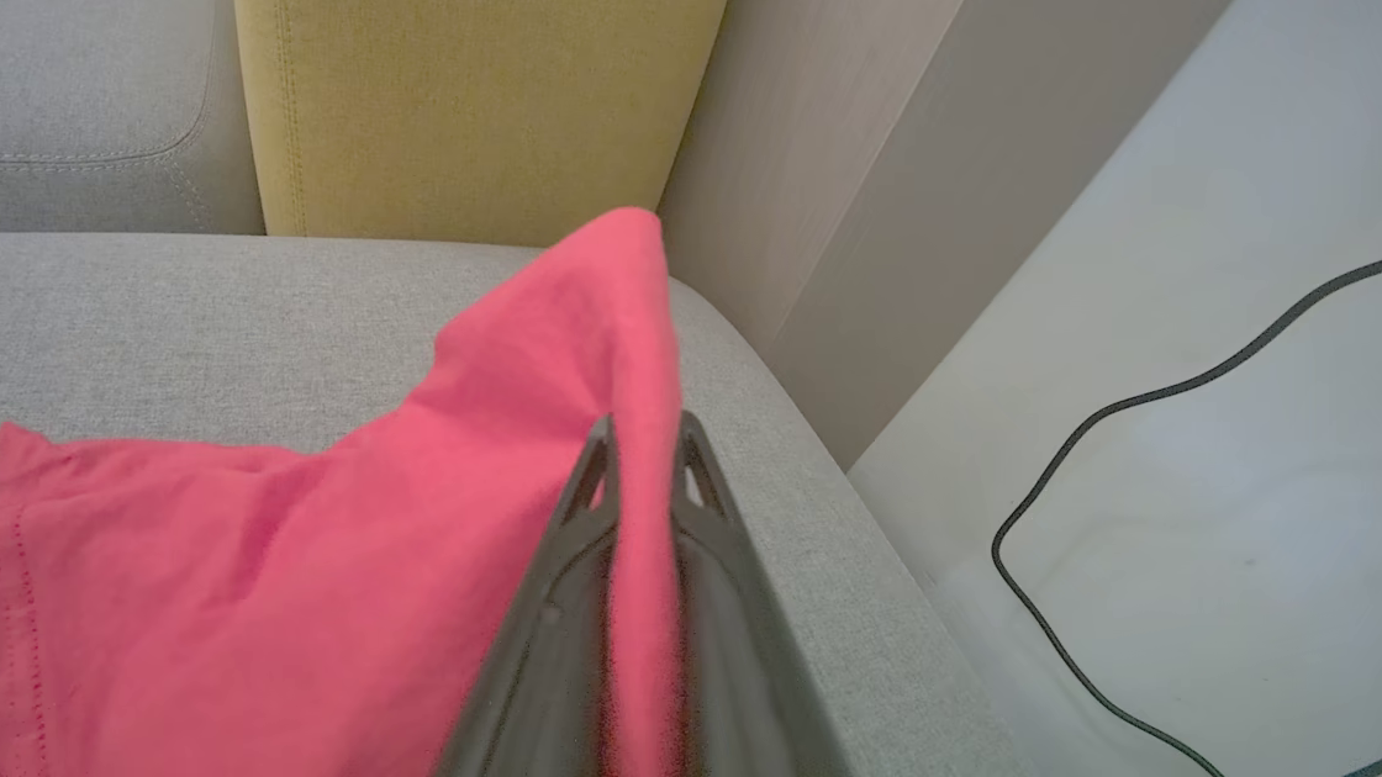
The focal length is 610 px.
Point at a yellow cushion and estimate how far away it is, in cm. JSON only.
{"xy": [481, 22], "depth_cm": 35.8}
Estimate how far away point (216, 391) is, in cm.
23.5
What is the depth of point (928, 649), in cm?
26.3
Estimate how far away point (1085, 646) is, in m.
0.490
